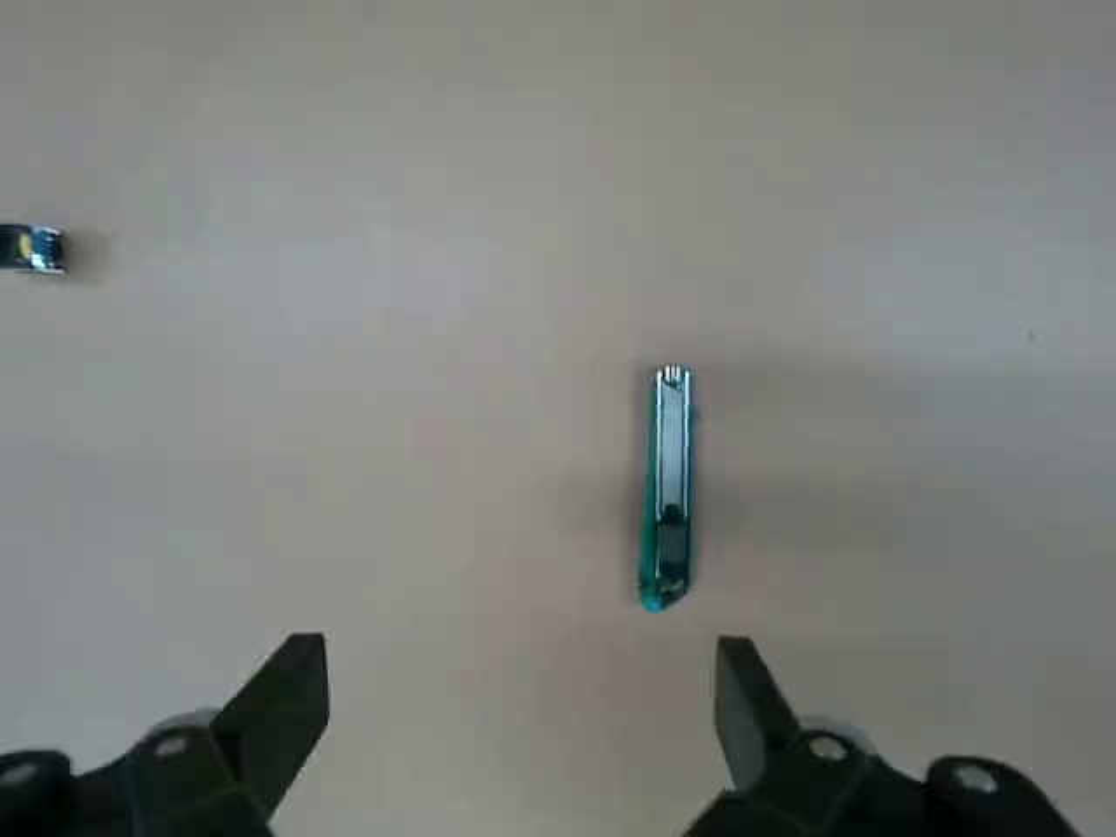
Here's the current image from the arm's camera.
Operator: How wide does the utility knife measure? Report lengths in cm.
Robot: 3.1
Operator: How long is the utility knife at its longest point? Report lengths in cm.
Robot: 16.9
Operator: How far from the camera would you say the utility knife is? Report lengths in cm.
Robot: 45.7
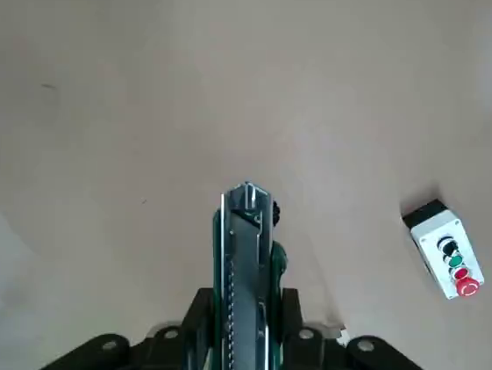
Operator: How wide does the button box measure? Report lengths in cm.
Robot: 7.6
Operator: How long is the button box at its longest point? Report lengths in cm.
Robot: 17.7
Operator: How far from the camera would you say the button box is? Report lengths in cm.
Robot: 56.4
